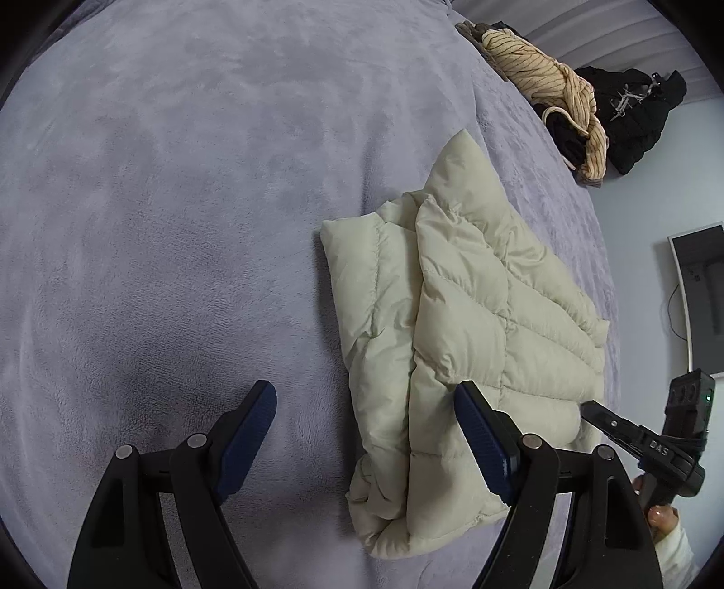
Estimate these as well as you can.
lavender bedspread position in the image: (181,204)
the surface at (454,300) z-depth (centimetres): 13.1
